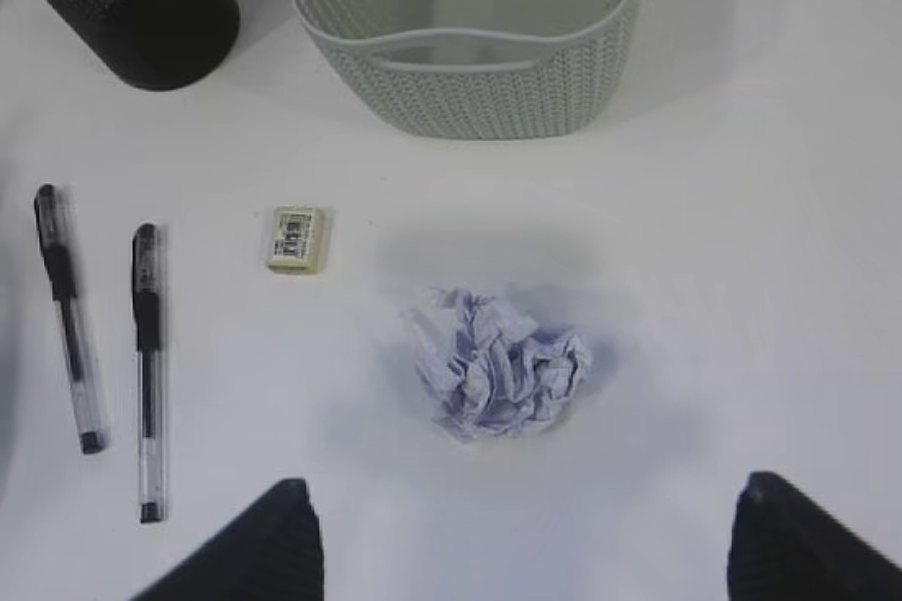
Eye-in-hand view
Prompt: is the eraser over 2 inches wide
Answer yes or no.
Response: No

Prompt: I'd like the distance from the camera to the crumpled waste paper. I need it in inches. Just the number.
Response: 12.9

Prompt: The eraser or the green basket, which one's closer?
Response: green basket

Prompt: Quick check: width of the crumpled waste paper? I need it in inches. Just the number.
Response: 2.9

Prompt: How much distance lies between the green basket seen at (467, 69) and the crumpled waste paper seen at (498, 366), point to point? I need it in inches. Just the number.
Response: 4.9

